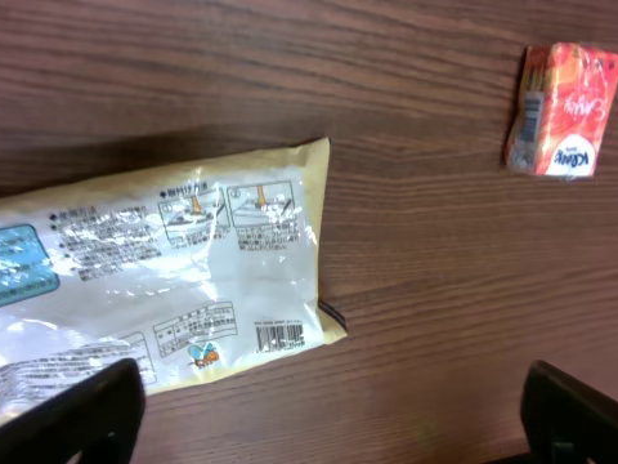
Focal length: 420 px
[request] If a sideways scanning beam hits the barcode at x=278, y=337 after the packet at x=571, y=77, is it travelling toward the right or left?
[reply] left
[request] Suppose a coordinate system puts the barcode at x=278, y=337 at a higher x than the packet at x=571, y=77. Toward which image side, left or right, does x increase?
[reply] left
